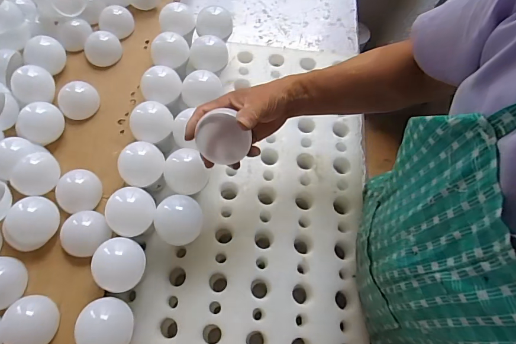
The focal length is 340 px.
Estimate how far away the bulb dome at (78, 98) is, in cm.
57.3
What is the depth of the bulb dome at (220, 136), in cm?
40.4
